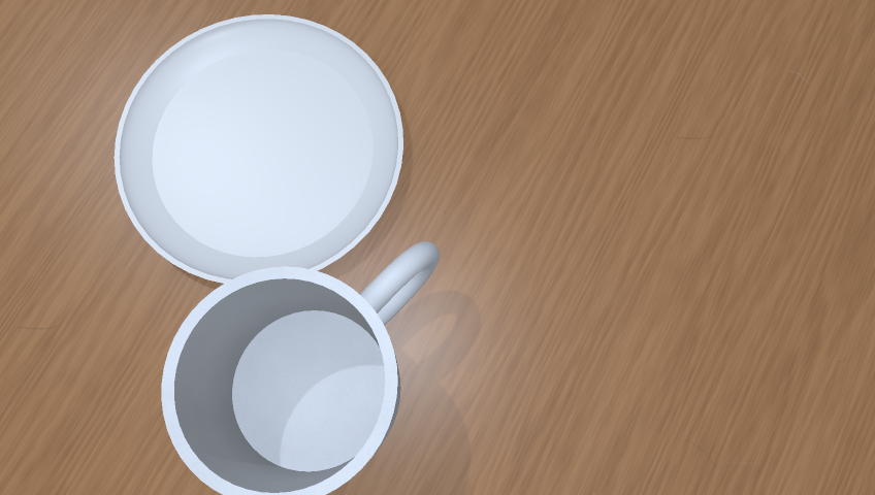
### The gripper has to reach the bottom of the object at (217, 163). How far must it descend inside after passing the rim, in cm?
0.7cm.

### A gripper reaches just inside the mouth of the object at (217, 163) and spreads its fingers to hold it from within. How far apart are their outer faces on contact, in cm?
12.9cm.

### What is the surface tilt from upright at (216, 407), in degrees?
2 degrees.

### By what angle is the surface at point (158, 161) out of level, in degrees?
0 degrees.

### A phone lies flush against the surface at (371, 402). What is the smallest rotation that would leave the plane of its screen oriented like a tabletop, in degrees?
0 degrees.

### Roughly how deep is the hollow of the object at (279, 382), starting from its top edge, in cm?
6.4cm.

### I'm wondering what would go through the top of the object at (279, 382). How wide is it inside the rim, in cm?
7.4cm.

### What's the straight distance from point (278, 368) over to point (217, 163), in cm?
10.1cm.

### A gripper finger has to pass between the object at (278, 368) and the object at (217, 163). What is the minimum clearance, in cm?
0.8cm.

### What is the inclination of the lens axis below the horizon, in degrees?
77 degrees.

